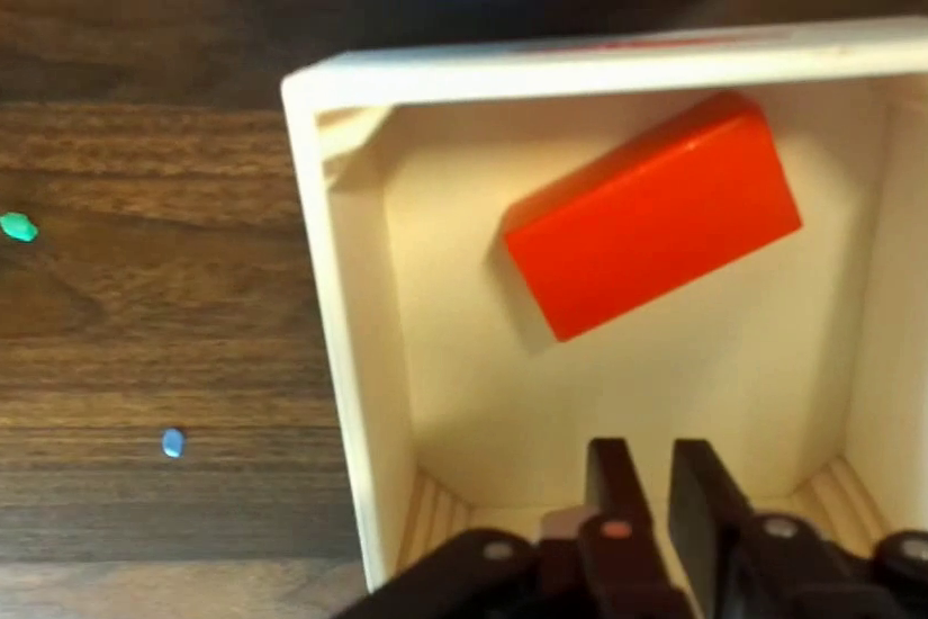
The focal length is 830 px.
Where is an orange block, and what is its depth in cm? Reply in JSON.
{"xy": [677, 204], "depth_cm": 17.6}
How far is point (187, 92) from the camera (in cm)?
20.1
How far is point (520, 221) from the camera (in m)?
0.19
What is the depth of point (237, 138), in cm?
20.5
